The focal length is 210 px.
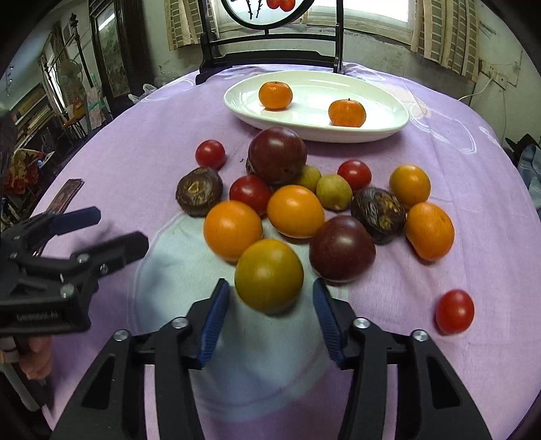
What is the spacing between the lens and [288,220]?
12.7cm

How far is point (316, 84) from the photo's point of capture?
30.3 centimetres

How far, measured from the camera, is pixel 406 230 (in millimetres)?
128

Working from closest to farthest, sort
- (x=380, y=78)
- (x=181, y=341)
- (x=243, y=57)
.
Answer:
(x=181, y=341)
(x=380, y=78)
(x=243, y=57)

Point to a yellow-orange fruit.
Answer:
(268, 275)

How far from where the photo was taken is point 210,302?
3.69 inches

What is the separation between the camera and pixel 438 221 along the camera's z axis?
0.358 ft

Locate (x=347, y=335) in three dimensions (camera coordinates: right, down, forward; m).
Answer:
(0.030, 0.041, 0.071)

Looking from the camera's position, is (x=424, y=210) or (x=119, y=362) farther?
(x=424, y=210)

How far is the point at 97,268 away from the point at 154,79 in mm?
1737

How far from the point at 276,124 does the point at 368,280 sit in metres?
0.157

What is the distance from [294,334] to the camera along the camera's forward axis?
111mm

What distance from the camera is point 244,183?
0.483 ft

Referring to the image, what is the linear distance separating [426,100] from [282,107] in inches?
13.46

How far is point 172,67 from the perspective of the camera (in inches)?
40.38

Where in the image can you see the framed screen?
(270, 20)

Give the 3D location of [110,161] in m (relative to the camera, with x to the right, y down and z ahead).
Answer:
(-0.259, -0.111, 0.246)

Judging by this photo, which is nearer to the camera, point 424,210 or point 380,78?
point 424,210

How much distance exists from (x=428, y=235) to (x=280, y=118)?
0.702 feet
